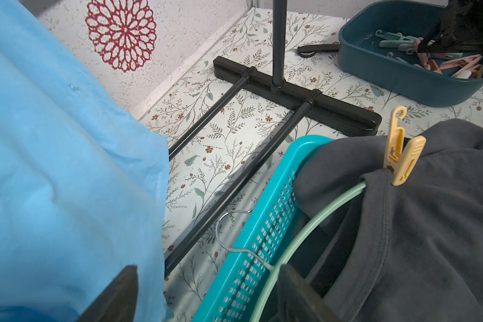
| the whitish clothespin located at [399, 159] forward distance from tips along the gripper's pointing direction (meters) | 0.112 |
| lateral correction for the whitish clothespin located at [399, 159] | right |
